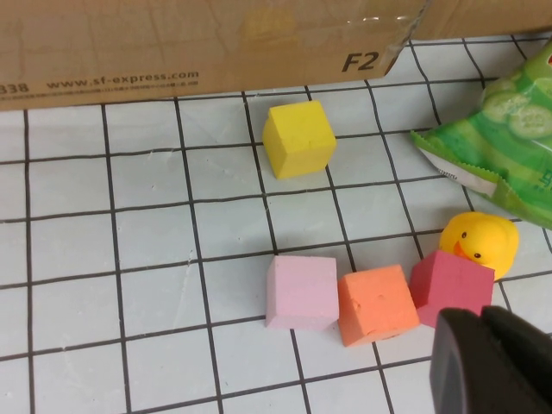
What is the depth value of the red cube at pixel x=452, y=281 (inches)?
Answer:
12.6 in
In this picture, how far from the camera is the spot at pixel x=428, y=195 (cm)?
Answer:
38.5 cm
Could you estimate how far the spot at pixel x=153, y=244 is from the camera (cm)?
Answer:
33.1 cm
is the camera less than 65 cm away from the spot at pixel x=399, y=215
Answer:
yes
